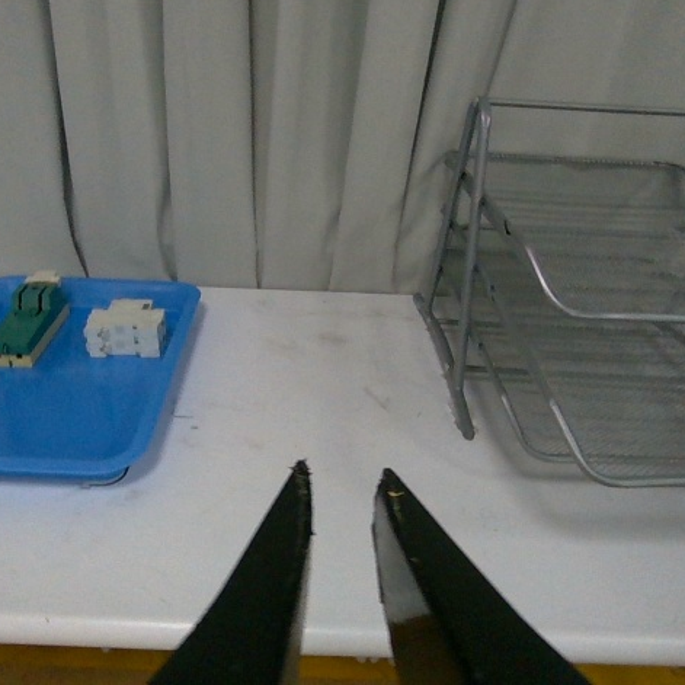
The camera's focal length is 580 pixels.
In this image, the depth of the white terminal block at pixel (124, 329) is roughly 59 cm.
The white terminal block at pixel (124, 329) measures 8 cm across.
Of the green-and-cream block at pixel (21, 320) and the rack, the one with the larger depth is the green-and-cream block.
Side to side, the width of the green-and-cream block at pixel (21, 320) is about 5 cm.
